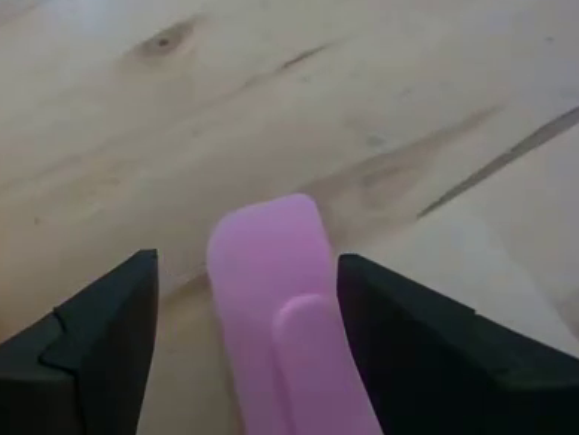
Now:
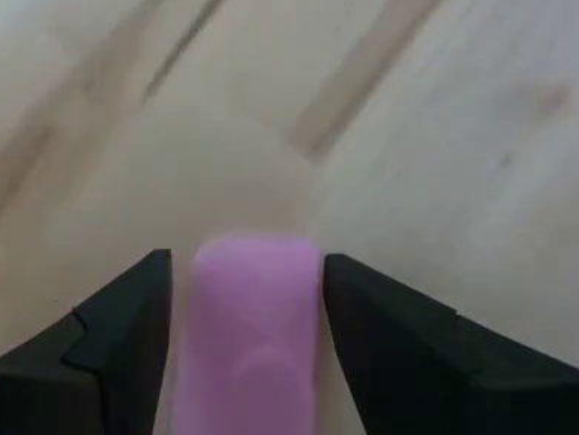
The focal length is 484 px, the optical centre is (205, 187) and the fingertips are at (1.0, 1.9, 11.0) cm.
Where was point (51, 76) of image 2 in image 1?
[336, 162]
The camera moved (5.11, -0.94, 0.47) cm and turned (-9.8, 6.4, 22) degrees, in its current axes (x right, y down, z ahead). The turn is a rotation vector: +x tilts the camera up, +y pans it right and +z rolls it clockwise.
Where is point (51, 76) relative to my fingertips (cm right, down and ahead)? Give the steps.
Match in image 1: (336, 162)
Lens distortion: small
With the camera's turn undone = (336, 162) rotated by (9.8, -6.4, -22) degrees = (249, 43)
Parallax in x = 249 - 51 = 198 px
Pixels from centre = 249 - 205 = 44 px
Depth = (focal length · move right - pixels from centre · move ahead) / parallax = (484 · 5.11 - 44 · 0.47) / 198 = (2473.24 - 20.68) / 198 = 2452.56 / 198 = 12.4 cm
Right of the camera = (x - centre x) · depth / focal length = (51 - 205) · 12.4 / 484 = -3.9 cm
Down from the camera = (y - centre y) · depth / focal length = (76 - 187) · 12.4 / 484 = -2.8 cm
From the fingertips = (right, down, depth) - fingertips = (-3.9, -2.8, 12.4) - (1.0, 1.9, 11.0) = (-4.9, -4.7, 1.4) cm
Between the fingers? no
